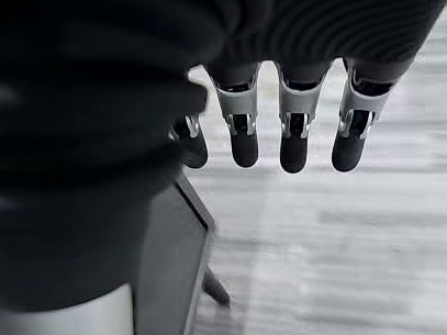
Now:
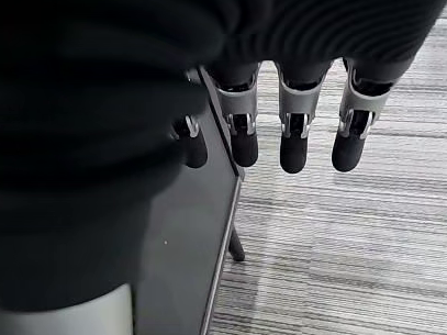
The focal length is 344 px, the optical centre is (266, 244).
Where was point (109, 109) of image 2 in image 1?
on the gripper
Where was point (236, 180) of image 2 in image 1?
[209, 231]
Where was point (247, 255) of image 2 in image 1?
[231, 297]
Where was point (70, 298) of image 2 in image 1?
on the gripper
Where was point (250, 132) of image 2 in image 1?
on the gripper
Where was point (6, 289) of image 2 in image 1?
on the gripper
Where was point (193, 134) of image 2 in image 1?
on the gripper
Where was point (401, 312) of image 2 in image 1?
out of view
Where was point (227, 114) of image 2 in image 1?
on the gripper
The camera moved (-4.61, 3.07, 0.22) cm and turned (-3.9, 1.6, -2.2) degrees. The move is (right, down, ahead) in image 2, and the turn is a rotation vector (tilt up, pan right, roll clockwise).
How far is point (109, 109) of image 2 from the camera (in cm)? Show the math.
In image 1: it moves with the camera, so can't triangulate
Estimated depth ≈ 5.5 cm
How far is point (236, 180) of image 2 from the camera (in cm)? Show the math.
In image 1: (209, 231)
Lens distortion: small
Corrected for the turn = (209, 231) rotated by (3.9, -1.6, 2.2) degrees = (200, 205)
Disparity in x = 200 - 236 = -36 px
Pixels from centre = 200 - 266 = -66 px
Depth = (focal length · move right - pixels from centre · move ahead) / disparity = (344 · (-4.61) - (-66) · 0.22) / (-36) = (-1585.84 - (-14.52)) / (-36) = -1571.32 / (-36) = 43.6 cm
